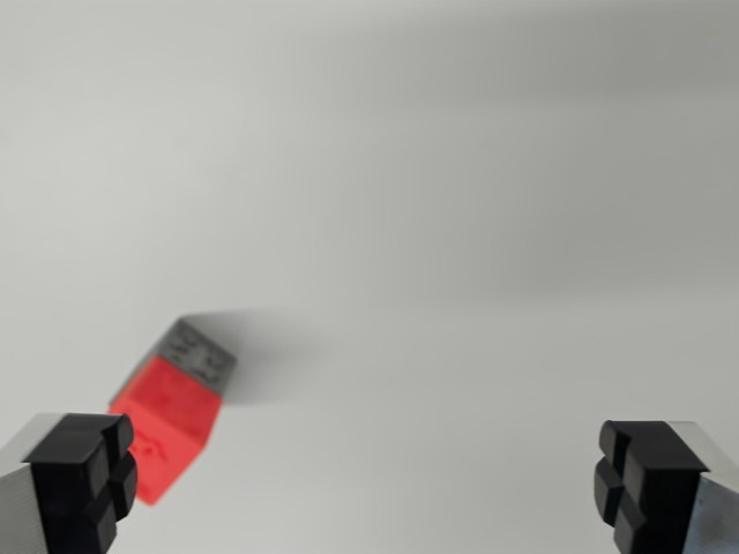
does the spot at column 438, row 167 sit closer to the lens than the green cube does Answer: can't see any green cube
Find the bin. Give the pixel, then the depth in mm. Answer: not visible
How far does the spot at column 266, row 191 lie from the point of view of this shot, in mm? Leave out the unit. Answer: 399
